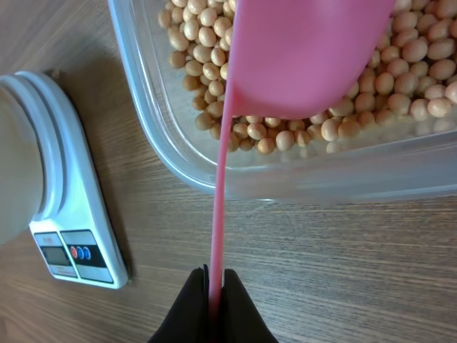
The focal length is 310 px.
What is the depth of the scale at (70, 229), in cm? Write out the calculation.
Real size ≈ 21.0 cm
Edge pixels: (23, 71), (88, 283)
Apparent size = √((88 − 23)² + (283 − 71)²) = 222 px
Depth = focal length × real size ÷ apparent size = 310 × 21.0 ÷ 222 = 29.3 cm
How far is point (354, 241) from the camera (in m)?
0.149
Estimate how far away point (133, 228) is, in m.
0.265
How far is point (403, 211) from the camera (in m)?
0.133
